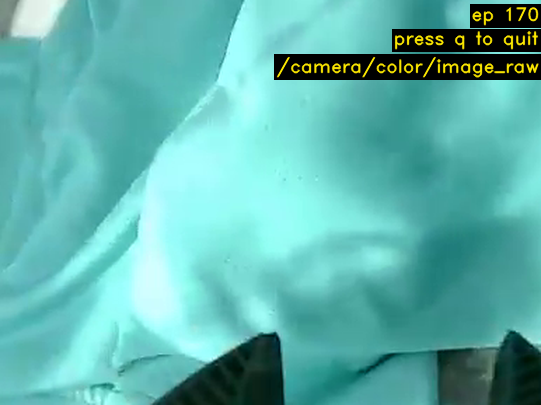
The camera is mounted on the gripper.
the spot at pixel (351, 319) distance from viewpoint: 16.8 centimetres
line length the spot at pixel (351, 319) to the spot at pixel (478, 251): 3.8 centimetres
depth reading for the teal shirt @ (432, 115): 16.7 centimetres
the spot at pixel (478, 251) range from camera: 16.3 centimetres
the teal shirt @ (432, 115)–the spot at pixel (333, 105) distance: 2.7 centimetres
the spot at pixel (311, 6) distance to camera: 17.3 centimetres
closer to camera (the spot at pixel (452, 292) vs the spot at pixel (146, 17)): the spot at pixel (452, 292)
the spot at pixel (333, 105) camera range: 16.8 centimetres
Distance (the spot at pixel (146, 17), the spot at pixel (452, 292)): 14.2 centimetres
